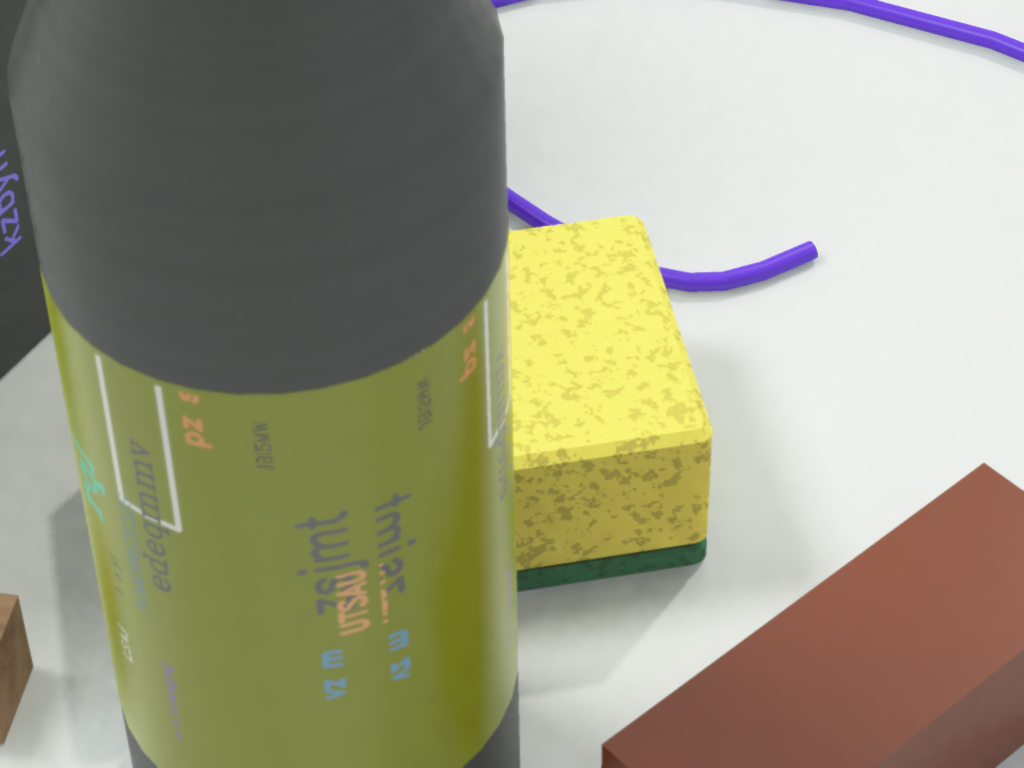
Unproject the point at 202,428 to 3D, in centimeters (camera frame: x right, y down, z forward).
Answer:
(-4.8, 0.7, 43.8)

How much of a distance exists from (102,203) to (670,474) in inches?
7.79

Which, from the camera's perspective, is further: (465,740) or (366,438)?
(465,740)

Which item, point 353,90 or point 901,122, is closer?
point 353,90

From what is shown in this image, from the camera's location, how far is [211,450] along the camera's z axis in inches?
17.36

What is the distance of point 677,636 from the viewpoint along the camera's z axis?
1.935 ft

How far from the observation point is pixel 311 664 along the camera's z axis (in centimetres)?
47.7

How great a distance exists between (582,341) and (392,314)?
17.0 cm

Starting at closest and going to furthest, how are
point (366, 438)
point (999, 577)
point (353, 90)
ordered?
point (353, 90)
point (366, 438)
point (999, 577)

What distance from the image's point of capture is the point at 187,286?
416 millimetres

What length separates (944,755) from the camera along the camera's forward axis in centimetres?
54.2

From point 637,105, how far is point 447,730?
0.816ft

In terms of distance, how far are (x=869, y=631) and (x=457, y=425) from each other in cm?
12.5

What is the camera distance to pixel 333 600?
0.467 meters

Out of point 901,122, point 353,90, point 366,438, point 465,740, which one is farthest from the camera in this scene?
point 901,122

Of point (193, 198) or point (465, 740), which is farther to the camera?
point (465, 740)

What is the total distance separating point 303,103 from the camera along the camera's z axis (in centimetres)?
40.0

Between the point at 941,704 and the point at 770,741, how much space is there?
3.4 cm

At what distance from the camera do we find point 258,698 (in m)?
0.484

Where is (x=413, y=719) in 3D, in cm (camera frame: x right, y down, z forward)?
(-1.7, 5.9, 49.7)

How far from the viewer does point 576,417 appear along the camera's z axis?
22.76 inches

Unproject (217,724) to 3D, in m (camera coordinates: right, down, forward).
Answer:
(-0.051, 0.060, 0.493)

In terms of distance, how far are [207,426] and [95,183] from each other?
47 mm
